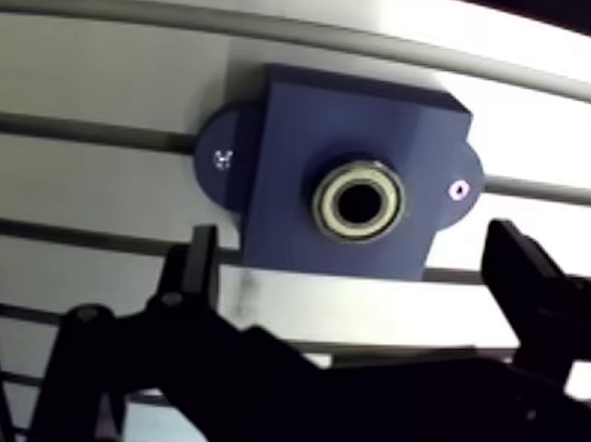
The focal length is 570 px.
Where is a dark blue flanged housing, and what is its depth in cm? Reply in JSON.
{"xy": [281, 156], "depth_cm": 19.8}
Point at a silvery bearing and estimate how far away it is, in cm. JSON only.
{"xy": [360, 202], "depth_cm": 20.4}
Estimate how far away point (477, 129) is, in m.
0.224
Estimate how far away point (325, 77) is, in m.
0.200
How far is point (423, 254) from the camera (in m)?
0.219
